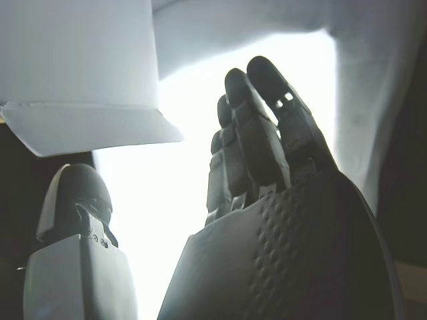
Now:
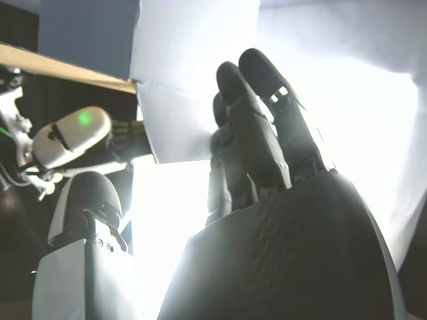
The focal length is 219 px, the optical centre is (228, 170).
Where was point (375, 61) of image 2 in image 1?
[288, 25]
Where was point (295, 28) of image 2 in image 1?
[209, 13]
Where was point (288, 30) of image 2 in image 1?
[203, 17]
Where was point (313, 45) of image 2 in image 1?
[229, 26]
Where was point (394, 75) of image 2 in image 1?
[310, 35]
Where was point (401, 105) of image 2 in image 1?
[325, 64]
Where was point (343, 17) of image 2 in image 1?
out of view
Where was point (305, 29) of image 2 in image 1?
[217, 12]
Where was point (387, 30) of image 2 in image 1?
out of view
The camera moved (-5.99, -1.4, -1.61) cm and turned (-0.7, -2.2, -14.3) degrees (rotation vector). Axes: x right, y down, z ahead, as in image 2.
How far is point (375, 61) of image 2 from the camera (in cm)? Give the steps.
Same point in image 1: (288, 25)
Lens distortion: small
With the camera's turn undone = (288, 25) rotated by (0.7, 2.2, 14.3) degrees = (333, 40)
Disparity in x = 333 - 375 = -42 px
Pixels from centre = 333 - 228 = 105 px
Depth = (focal length · move right - pixels from centre · move ahead) / disparity = (219 · (-5.99) - 105 · (-1.61)) / (-42) = (-1311.81 - (-169.05)) / (-42) = -1142.76 / (-42) = 27.2 cm
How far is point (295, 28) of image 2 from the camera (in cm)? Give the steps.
Same point in image 1: (209, 13)
Lens distortion: small
With the camera's turn undone = (209, 13) rotated by (0.7, 2.2, 14.3) degrees = (257, 10)
Disparity in x = 257 - 295 = -38 px
Pixels from centre = 257 - 228 = 29 px
Depth = (focal length · move right - pixels from centre · move ahead) / disparity = (219 · (-5.99) - 29 · (-1.61)) / (-38) = (-1311.81 - (-46.69)) / (-38) = -1265.12 / (-38) = 33.3 cm
